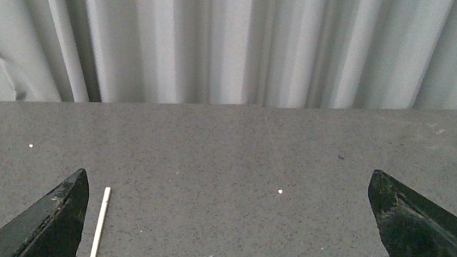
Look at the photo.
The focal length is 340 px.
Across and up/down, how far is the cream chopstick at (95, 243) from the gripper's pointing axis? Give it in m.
Go 0.126 meters left and 0.280 meters down.
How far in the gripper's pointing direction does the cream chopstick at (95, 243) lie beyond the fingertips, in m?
0.190 meters along the approach axis.
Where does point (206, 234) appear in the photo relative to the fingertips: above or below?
Point (206, 234) appears below the fingertips in the photo.
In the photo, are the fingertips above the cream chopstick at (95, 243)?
Yes.
